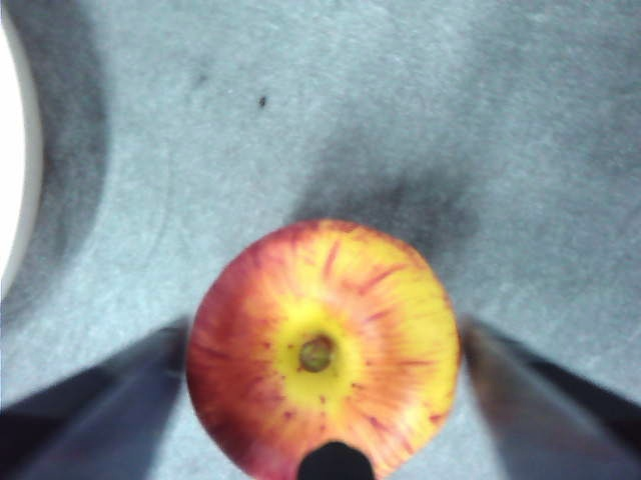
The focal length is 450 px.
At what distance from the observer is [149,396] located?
94 millimetres

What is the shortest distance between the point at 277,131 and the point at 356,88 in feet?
0.105

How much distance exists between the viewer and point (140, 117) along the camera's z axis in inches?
6.75

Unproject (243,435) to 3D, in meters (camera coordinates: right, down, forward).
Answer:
(-0.019, 0.045, 0.104)

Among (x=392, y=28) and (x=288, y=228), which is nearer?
(x=288, y=228)

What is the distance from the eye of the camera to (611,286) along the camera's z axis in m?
0.154

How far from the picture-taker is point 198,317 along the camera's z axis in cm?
11.1

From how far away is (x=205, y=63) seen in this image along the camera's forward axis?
0.548ft

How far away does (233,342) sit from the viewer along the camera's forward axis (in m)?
0.105

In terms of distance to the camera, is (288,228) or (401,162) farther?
(401,162)

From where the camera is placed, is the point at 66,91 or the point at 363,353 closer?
the point at 363,353

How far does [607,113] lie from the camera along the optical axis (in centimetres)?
15.1

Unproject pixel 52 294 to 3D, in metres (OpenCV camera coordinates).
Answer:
(-0.110, 0.022, 0.180)

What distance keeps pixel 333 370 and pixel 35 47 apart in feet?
0.561

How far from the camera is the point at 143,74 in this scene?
17.0 cm

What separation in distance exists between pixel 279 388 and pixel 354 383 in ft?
0.058

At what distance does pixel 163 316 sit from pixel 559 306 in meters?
0.145
